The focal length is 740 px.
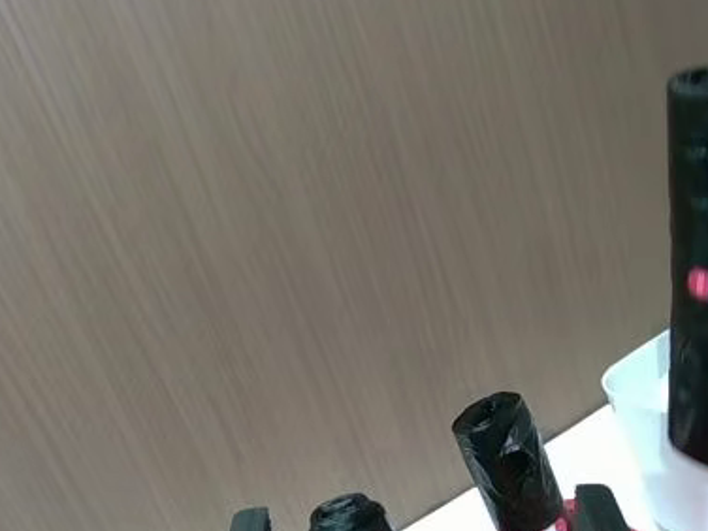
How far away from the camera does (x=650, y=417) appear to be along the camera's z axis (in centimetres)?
44.2

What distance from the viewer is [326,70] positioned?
1.770ft

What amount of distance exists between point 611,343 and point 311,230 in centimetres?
30.9

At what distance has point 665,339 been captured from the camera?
51.9 centimetres

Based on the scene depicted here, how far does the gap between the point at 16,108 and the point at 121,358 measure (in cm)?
17.2

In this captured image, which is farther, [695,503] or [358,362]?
[358,362]

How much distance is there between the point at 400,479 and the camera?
0.600 meters

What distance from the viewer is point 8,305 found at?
0.476 metres

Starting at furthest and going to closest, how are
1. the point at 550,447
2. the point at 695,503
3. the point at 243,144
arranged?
1. the point at 550,447
2. the point at 243,144
3. the point at 695,503

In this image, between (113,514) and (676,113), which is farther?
(113,514)

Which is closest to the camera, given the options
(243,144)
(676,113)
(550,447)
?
(676,113)

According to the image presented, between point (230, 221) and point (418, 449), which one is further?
point (418, 449)

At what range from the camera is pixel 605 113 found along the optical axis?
63.7 centimetres

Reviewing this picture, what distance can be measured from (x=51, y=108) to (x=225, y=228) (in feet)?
0.436

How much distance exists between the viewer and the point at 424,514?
61.3cm

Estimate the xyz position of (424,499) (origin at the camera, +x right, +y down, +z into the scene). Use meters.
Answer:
(0.059, 0.195, 0.611)

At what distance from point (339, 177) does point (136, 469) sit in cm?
25.1

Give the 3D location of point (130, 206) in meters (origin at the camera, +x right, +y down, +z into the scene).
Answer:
(-0.147, -0.039, 0.499)

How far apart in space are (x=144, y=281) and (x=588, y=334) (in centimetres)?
38.7

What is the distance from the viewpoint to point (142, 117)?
0.496m

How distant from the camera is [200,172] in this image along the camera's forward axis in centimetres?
51.4

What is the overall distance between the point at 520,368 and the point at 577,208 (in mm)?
147

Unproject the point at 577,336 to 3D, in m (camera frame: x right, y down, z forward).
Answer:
(0.200, 0.063, 0.654)
